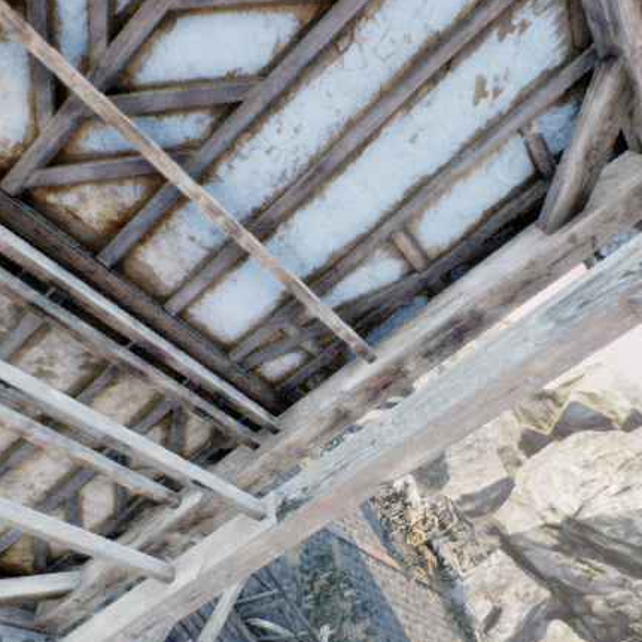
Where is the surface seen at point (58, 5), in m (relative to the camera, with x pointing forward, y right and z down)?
(2.18, -1.09, -1.29)

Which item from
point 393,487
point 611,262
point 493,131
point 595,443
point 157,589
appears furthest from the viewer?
point 595,443

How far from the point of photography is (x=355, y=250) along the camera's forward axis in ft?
9.64

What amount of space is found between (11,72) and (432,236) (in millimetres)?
2250

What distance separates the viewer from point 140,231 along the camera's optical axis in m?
2.67

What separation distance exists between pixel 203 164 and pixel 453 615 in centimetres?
1501

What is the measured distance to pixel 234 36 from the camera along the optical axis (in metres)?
2.33

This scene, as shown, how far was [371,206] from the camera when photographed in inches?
112

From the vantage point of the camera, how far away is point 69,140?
244cm

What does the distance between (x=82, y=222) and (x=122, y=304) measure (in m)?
0.49

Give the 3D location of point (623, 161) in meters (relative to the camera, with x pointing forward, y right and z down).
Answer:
(2.76, 1.70, -0.88)

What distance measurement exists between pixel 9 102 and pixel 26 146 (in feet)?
0.61

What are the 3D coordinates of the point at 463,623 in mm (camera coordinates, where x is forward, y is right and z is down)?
(12887, 4185, 8852)

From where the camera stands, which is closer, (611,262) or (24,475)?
(611,262)

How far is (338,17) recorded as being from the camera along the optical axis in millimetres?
2328

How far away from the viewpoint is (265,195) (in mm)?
2722

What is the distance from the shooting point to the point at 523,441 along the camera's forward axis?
3681 centimetres

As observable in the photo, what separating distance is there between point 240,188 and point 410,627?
1185 cm

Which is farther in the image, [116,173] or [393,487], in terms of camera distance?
[393,487]

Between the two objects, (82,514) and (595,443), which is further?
(595,443)

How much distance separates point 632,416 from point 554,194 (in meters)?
37.9

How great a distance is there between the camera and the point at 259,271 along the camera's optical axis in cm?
295

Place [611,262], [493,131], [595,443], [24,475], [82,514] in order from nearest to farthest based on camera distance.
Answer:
[611,262], [493,131], [24,475], [82,514], [595,443]
